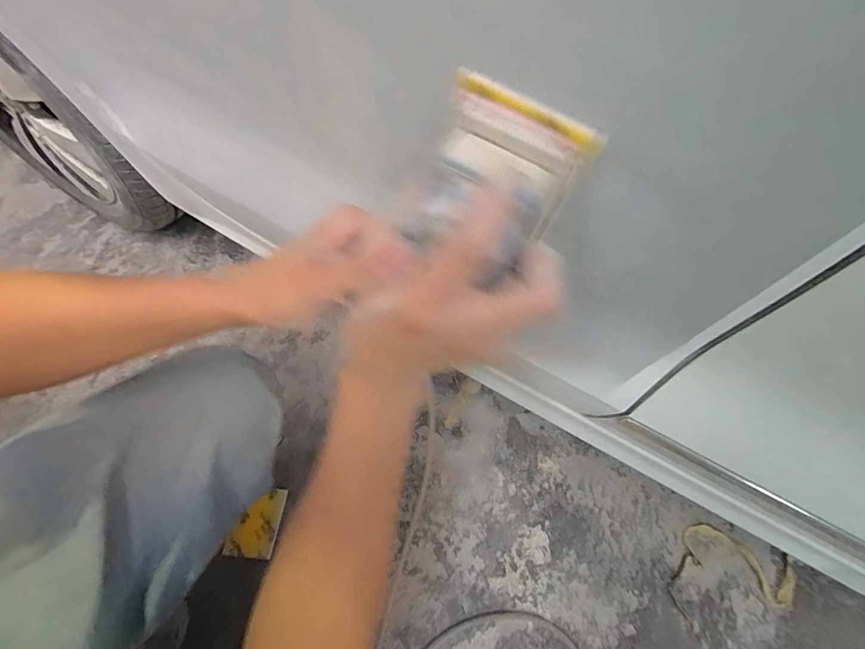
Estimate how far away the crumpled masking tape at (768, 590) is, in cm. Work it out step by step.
Opposite edges: (682, 554), (797, 580)
Physical size ≈ 18.7 cm
Size in the image = √((797 − 682)² + (580 − 554)²) = 118 px
Focal length ≈ 380 px
Depth = focal length × physical size / size in the image = 380 × 18.7 / 118 = 60.2 cm
